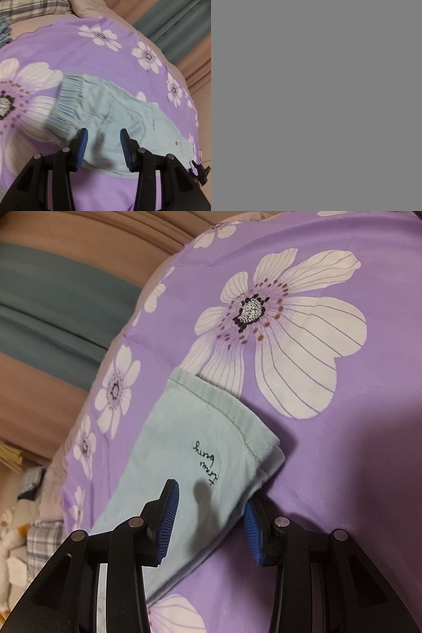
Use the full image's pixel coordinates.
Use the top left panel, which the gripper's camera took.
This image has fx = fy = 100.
camera-to-purple flowered sheet seen at x=66, y=53 distance ... 22.3 cm
pixel x=40, y=70 camera range ... 16.1 cm
distance from camera to pixel x=29, y=140 ... 10.1 cm
range pixel x=29, y=101 to the purple flowered sheet seen at x=66, y=53 ... 16.4 cm
distance camera to pixel x=95, y=35 ... 37.8 cm
larger camera distance pixel x=150, y=78 or pixel x=64, y=163 ... pixel x=150, y=78
